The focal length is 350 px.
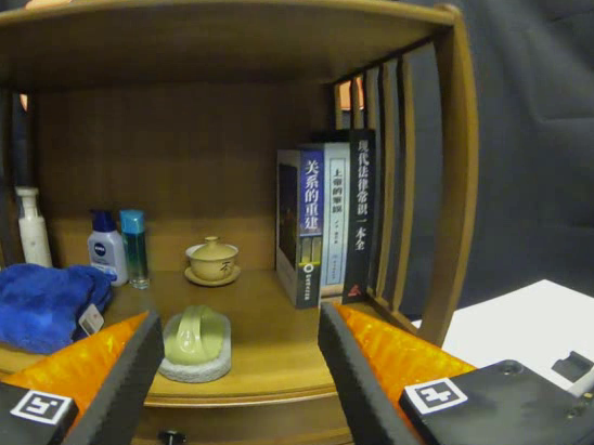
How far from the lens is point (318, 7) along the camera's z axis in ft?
0.781

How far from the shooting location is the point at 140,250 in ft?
1.695

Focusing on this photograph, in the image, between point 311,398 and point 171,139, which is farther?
point 171,139

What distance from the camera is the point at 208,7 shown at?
226mm

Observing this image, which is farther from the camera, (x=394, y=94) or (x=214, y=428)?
(x=394, y=94)

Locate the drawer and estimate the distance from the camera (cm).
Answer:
(236, 428), 30.8 cm

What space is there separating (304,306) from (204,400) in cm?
22.5

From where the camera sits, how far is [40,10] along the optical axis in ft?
0.590

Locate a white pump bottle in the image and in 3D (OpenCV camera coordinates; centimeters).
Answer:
(34, 227), at (-40.8, 2.6, 44.9)

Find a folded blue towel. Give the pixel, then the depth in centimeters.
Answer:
(31,308), 30.9 centimeters

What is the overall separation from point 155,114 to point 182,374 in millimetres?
473

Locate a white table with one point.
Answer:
[541,327]

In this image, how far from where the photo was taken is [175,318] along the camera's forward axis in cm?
36.8

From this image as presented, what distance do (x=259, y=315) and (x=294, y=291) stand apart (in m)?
0.063

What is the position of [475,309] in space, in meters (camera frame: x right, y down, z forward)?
(0.404, 0.234, 0.704)

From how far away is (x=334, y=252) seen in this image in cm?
47.1

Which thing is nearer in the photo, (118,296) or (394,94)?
(394,94)

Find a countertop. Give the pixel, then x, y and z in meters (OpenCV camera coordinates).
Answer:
(268, 358), at (-0.026, 0.176, 0.370)

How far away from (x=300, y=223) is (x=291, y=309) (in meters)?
0.146

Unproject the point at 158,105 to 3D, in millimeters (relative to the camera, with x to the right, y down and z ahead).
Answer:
(-234, -228, 542)

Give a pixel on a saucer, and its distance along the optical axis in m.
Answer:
[212,278], 0.548 m

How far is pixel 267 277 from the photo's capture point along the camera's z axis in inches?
24.09

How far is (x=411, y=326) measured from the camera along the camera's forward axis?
40.4 cm
